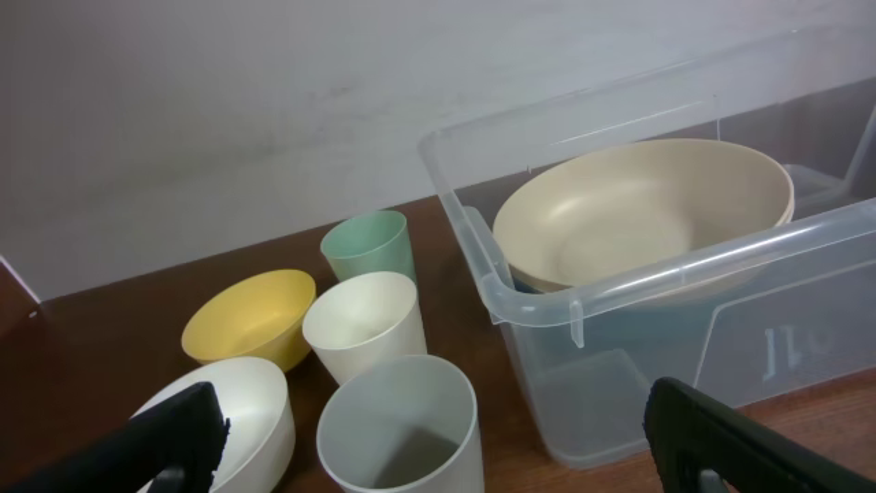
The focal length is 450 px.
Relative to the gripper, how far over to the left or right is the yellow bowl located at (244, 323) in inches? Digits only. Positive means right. -7.5
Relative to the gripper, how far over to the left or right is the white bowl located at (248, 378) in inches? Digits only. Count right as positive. -5.5
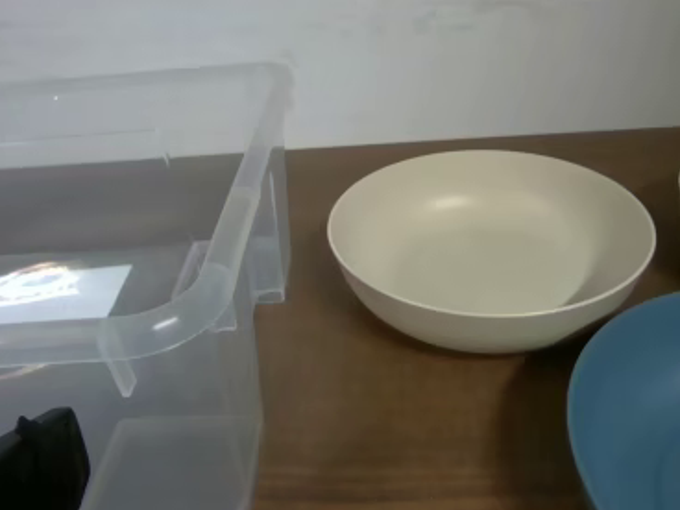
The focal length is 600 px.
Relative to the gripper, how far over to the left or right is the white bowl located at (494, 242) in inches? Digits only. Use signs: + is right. 3.4
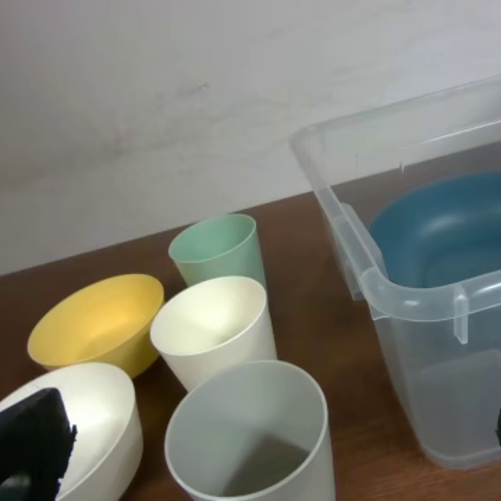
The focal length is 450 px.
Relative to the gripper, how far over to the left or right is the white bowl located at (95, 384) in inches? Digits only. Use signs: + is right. -5.5
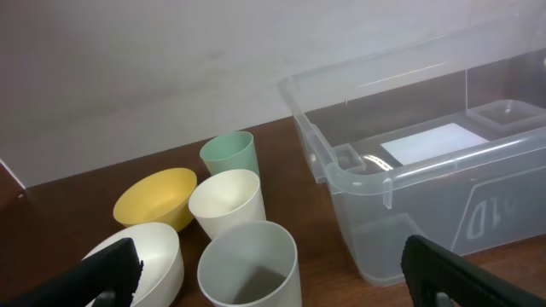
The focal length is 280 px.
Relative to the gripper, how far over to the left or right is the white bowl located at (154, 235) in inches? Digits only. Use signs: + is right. -5.5
